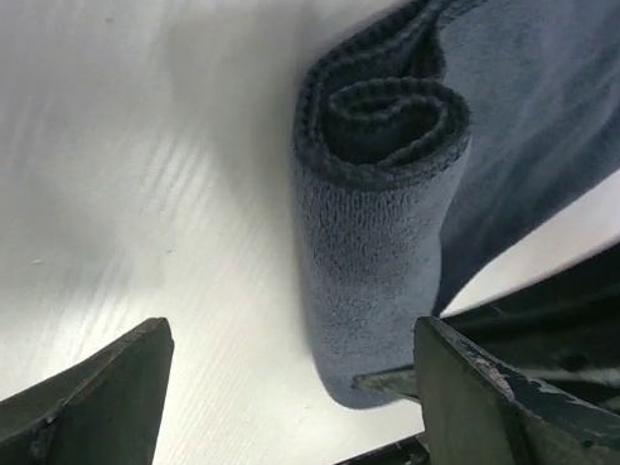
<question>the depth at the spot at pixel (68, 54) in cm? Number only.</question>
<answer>10.7</answer>
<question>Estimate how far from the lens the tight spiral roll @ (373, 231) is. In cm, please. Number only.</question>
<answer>15.1</answer>
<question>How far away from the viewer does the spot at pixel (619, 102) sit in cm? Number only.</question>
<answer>27.2</answer>
